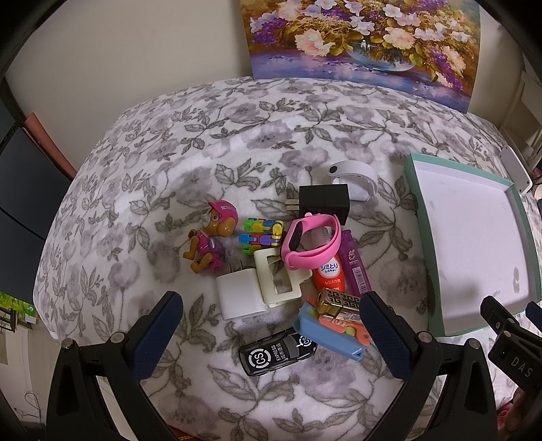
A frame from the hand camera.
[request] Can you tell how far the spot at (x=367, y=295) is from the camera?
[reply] 9.6 cm
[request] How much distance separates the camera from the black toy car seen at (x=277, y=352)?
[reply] 15.4 cm
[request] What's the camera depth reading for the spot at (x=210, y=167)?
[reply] 28.8 cm
